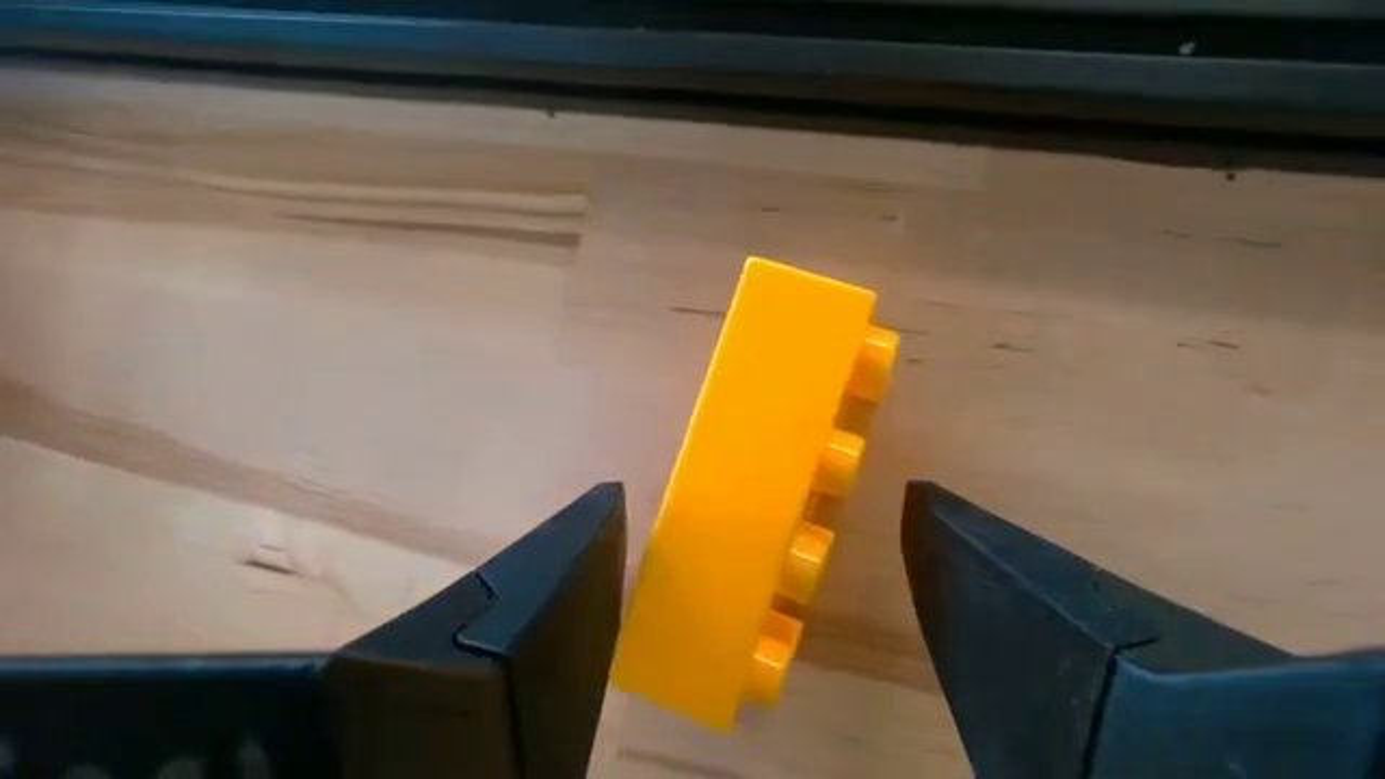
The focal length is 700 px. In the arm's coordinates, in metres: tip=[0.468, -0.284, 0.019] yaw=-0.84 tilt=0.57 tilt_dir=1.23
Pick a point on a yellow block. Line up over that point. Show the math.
Yellow block: pixel (762, 487)
Where the gripper would land: (772, 510)
Error right in the image ≈ 0.001 m
Error up in the image ≈ 0.003 m
Image right, in the arm's axes = (cos(yaw), sin(yaw)) = (cos(-0.84), sin(-0.84)) = (0.667, -0.745)
Image up, in the arm's axes = (-sin(yaw), cos(yaw)) = (0.745, 0.667)
Move = error right · image right + error up · image up = 0.001 · (0.667, -0.745) + 0.003 · (0.745, 0.667) = (0.003, 0.001) m
Goal = tip + move = (0.468, -0.284) + (0.003, 0.001) = (0.471, -0.283) m
Length of the move = √(0.003² + 0.001²) = 0.003 m
Lined up already (within 0.02 m)? 0.003 < 0.02, so yes
